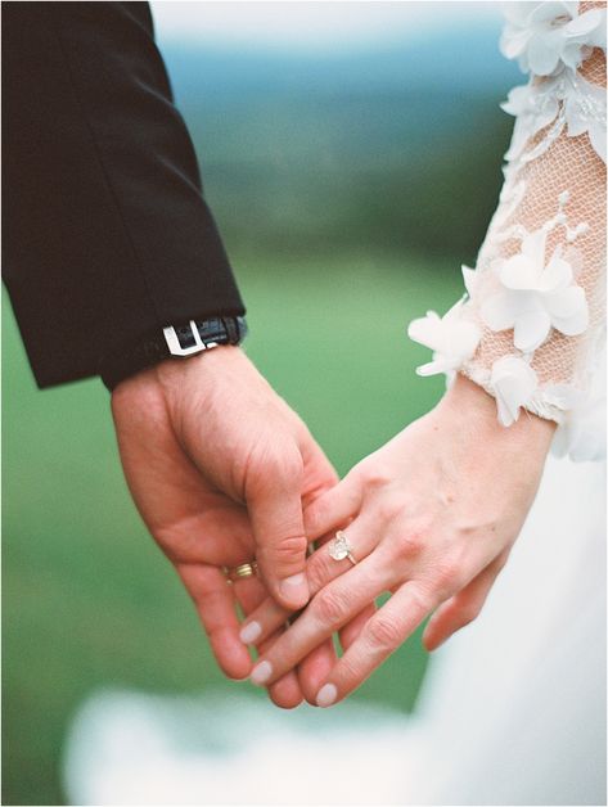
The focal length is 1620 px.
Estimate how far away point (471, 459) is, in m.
0.706
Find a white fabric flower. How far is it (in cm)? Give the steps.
Location: (536, 296)
Edge pixels: (536, 230), (536, 347)
Size in pixels = 347 - 230 = 117 px
Real size ≈ 5.0 cm
Distance = focal length * real size / size in pixels = 1620 * 5.0 / 117 = 69.2 cm
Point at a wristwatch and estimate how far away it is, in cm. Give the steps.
Location: (172, 346)
Edge pixels: (100, 372), (244, 320)
Size in pixels = sqrt((244 - 100)^2 + (372 - 320)^2) = 153 px
Real size ≈ 6.7 cm
Distance = focal length * real size / size in pixels = 1620 * 6.7 / 153 = 70.9 cm
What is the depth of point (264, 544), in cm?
71.3
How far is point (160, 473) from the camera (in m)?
0.749
